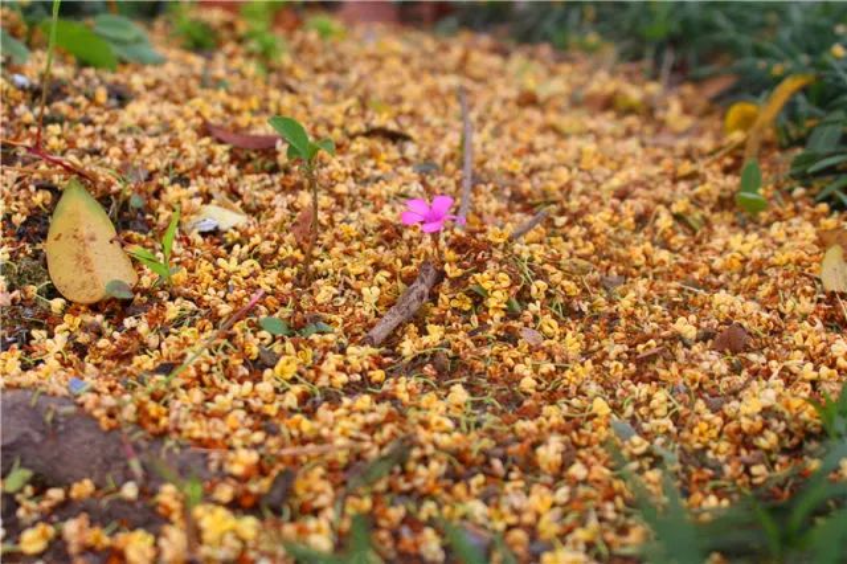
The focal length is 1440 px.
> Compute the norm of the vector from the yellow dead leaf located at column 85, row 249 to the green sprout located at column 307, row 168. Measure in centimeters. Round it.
7 cm
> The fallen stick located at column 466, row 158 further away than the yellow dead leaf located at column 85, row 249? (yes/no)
yes
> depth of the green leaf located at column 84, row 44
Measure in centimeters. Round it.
54 cm
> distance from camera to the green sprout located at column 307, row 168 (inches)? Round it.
17 in
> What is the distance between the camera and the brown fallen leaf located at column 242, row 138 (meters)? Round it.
0.50 m
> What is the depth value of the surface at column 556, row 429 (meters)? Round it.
0.39 m
